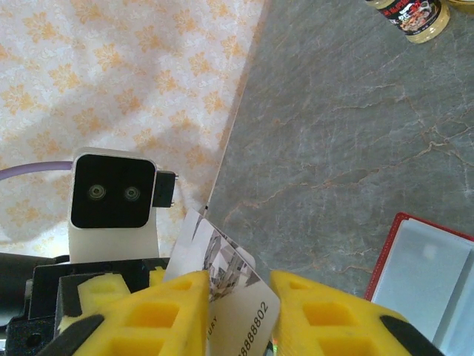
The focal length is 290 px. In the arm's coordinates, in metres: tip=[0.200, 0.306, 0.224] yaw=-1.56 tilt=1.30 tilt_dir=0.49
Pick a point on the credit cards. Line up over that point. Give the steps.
Credit cards: at (241, 307)
Spot straight below the gripper: (241, 284)
Offset right in the picture ~ 0.008 m
Offset up in the picture ~ -0.009 m
Picture right, in the arm's axes = (cos(yaw), sin(yaw)) = (cos(-1.56), sin(-1.56)) = (0.011, -1.000)
Picture up, in the arm's axes = (-sin(yaw), cos(yaw)) = (1.000, 0.011)
Move = offset right * picture right + offset up * picture up = 0.008 * (0.011, -1.000) + (-0.009) * (1.000, 0.011) = (-0.009, -0.008) m
New position = tip + move = (0.200, 0.306) + (-0.009, -0.008) = (0.191, 0.298) m
Distance to move = sqrt((-0.009)**2 + (-0.008)**2) = 0.012 m
Already lined up (within 0.02 m)? 0.012 < 0.02, so yes
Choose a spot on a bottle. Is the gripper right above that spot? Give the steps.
Bottle: at (406, 13)
Spot straight below the gripper: (241, 284)
Offset right in the picture ~ 0.042 m
Offset up in the picture ~ 0.249 m
Picture right, in the arm's axes = (cos(yaw), sin(yaw)) = (cos(-1.56), sin(-1.56)) = (0.011, -1.000)
Picture up, in the arm's axes = (-sin(yaw), cos(yaw)) = (1.000, 0.011)
Move = offset right * picture right + offset up * picture up = 0.042 * (0.011, -1.000) + 0.249 * (1.000, 0.011) = (0.249, -0.039) m
New position = tip + move = (0.200, 0.306) + (0.249, -0.039) = (0.449, 0.267) m
Distance to move = sqrt(0.249**2 + (-0.039)**2) = 0.252 m
Lined up (within 0.02 m)? 0.252 >= 0.02, so no
